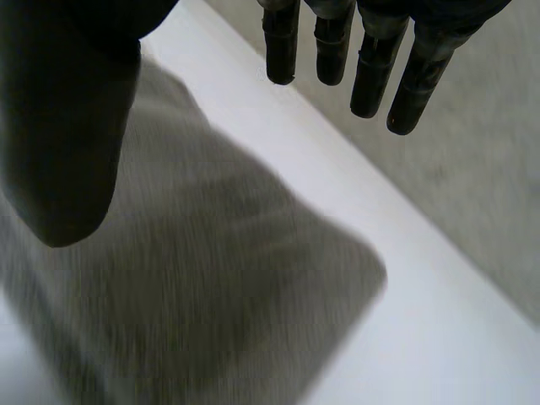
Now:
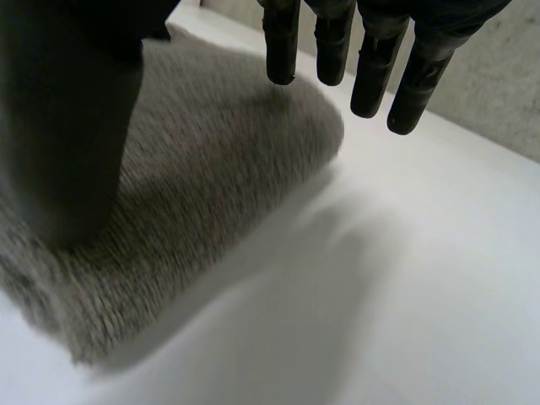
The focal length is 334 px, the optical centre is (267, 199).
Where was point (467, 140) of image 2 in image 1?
[379, 185]
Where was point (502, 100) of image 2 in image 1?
[414, 161]
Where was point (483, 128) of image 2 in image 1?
[396, 179]
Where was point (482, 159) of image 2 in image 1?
[385, 205]
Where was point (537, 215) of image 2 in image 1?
[408, 260]
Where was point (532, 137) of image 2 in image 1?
[428, 197]
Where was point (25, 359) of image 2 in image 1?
out of view
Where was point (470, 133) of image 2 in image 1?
[384, 180]
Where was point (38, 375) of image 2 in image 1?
out of view
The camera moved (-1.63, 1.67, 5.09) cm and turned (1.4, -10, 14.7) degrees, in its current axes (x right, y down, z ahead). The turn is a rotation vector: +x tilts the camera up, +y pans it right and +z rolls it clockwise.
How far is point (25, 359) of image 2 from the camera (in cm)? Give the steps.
In image 1: out of view, so can't triangulate
Depth by eye: about 20.3 cm
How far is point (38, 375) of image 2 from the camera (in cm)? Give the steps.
In image 1: out of view, so can't triangulate
Depth by eye: about 19.8 cm
